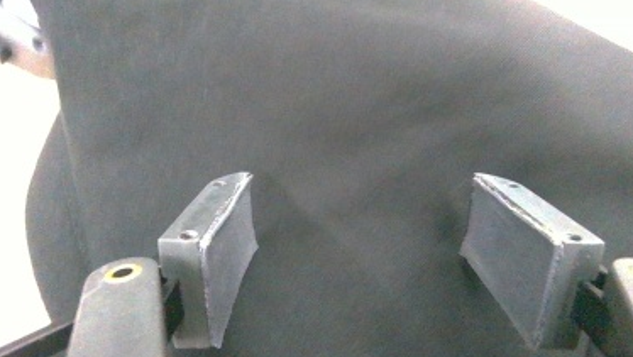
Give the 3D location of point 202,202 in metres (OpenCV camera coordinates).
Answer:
(-0.026, 0.005, 0.085)

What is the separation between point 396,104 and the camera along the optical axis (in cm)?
14.2

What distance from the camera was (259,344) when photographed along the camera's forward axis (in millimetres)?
106

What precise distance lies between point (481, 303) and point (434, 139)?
5.9 centimetres

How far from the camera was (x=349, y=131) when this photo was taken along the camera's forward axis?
14.0cm

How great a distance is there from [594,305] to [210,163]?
0.121m

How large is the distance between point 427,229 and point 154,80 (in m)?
0.123

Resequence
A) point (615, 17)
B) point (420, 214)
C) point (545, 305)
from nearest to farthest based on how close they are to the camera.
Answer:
point (545, 305)
point (420, 214)
point (615, 17)

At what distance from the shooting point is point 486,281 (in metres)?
0.091

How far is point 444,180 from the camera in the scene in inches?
5.16

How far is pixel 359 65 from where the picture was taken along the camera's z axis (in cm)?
15.0

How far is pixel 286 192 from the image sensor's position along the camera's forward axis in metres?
0.134

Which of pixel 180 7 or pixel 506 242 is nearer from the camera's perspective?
pixel 506 242

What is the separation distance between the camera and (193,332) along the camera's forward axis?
0.236 feet

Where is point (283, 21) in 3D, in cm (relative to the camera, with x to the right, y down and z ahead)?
(-1.5, -7.0, 16.2)

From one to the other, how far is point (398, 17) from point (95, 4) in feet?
0.432

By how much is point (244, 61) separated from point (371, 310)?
11.2cm

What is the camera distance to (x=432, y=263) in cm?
11.8

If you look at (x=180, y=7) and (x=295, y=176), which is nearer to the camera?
(x=295, y=176)

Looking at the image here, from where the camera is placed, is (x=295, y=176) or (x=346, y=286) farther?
(x=295, y=176)

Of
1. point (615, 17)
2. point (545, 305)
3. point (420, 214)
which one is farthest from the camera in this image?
point (615, 17)

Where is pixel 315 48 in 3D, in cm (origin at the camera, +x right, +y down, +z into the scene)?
(0.0, -5.6, 15.6)

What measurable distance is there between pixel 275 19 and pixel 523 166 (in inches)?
4.68
